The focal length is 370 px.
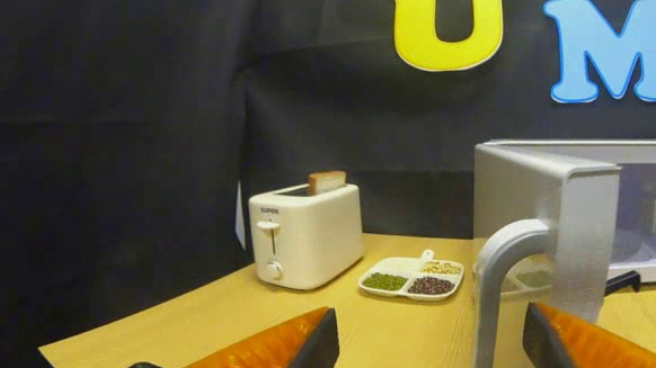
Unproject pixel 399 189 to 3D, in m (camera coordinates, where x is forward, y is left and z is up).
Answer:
(0.884, -0.172, -0.016)

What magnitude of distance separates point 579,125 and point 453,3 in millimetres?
461

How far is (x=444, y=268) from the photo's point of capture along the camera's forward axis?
570 millimetres

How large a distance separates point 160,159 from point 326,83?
48.2cm

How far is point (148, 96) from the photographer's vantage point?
0.788 m

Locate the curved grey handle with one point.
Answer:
[492, 311]

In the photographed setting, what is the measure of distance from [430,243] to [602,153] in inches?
18.39

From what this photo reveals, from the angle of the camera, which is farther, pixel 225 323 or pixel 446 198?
pixel 446 198

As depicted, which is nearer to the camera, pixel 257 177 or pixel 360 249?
pixel 360 249

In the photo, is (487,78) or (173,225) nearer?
(487,78)

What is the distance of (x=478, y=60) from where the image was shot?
2.468ft

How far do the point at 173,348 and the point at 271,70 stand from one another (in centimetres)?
87.8

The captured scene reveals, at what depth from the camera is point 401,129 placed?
866 mm

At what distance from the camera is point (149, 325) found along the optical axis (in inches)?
18.10

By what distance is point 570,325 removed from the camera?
0.103 meters

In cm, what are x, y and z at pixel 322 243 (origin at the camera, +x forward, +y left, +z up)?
(58.2, 1.1, -10.8)

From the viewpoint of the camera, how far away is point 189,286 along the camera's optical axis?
0.901 meters

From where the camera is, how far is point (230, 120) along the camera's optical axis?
1.029 meters
